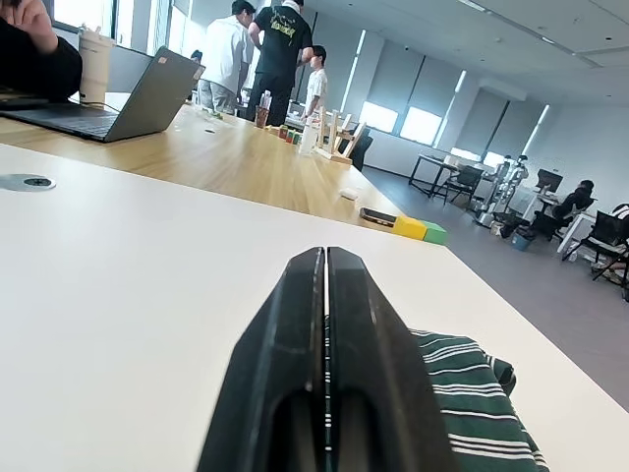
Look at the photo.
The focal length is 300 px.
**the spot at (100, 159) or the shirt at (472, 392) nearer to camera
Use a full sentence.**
Of the shirt at (472, 392) and the spot at (100, 159), the one nearer the lens is the shirt at (472, 392).

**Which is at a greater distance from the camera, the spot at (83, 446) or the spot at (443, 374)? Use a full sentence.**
Comparing the spot at (83, 446) with the spot at (443, 374), the object at greater depth is the spot at (443, 374).

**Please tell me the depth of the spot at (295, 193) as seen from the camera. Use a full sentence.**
The distance from the camera to the spot at (295, 193) comes out to 0.761 m.

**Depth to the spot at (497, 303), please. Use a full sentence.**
From the lens, the spot at (497, 303) is about 0.469 m away.

